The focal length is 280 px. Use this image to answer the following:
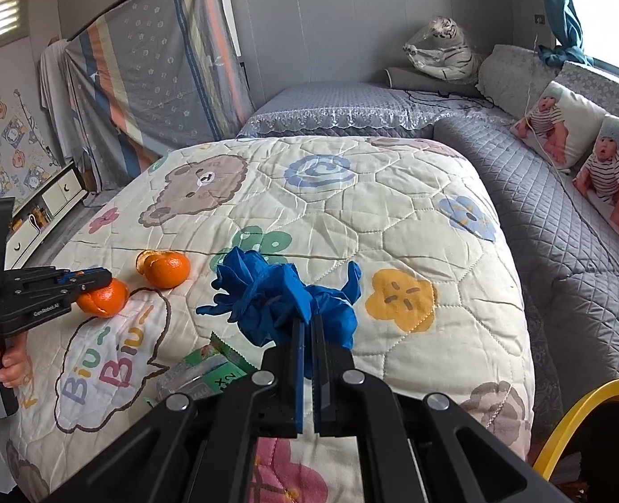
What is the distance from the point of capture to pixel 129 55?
1.303 m

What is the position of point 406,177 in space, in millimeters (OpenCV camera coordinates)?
(136, -104, 358)

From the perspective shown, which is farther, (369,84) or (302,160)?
(369,84)

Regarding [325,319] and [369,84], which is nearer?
[325,319]

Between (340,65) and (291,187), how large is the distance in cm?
197.4

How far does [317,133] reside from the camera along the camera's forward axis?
49.55 inches

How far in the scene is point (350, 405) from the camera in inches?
2.77

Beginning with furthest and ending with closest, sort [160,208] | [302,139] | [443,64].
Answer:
[443,64] → [302,139] → [160,208]

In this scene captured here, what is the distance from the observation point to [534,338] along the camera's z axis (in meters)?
0.411

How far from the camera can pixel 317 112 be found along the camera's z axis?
1.208m

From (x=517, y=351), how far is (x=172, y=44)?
2.172 meters

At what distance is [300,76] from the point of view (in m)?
1.886

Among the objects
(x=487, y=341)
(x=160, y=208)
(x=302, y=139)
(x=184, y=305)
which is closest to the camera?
(x=487, y=341)

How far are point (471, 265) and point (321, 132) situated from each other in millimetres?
1186

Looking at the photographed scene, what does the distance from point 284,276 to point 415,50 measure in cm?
204.0

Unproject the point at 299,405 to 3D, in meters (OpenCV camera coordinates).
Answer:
(-0.003, 0.045, 0.071)

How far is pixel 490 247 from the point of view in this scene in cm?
25.4

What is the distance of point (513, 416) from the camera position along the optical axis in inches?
5.12

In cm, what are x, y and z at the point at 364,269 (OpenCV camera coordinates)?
(5.1, 1.7, 25.2)

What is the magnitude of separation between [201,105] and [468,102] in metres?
1.750

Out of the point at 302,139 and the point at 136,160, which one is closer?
the point at 302,139

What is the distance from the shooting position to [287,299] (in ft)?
0.409
